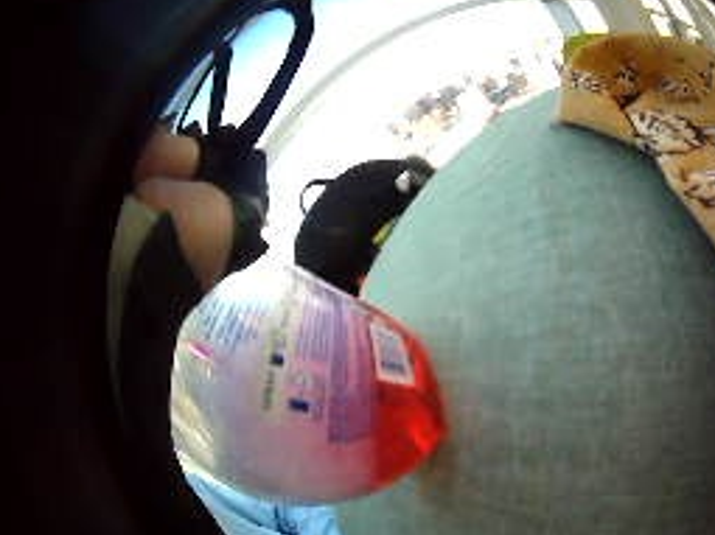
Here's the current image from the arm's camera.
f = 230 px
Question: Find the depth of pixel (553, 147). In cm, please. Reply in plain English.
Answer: The distance between the lens and pixel (553, 147) is 12.4cm.

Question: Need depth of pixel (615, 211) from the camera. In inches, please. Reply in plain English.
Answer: In this image, the depth of pixel (615, 211) is roughly 2.0in.

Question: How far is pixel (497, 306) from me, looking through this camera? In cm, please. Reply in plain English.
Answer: Pixel (497, 306) lies at roughly 8.8cm from the camera.

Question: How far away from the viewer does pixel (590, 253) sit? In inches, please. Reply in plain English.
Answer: Pixel (590, 253) has a depth from the camera of 2.2in.

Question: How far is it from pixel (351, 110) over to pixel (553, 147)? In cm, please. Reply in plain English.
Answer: The vector from pixel (351, 110) to pixel (553, 147) has a length of 231.2cm.

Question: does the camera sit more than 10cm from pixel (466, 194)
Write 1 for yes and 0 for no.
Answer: 1

